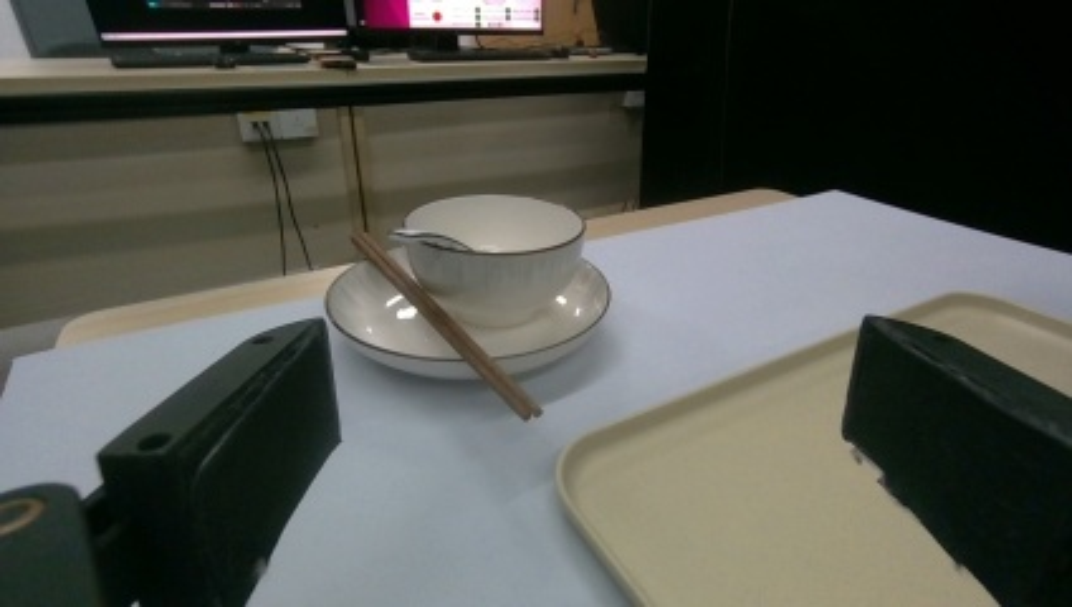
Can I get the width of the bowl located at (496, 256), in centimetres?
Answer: 10.3 centimetres
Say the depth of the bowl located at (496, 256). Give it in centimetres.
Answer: 30.4 centimetres
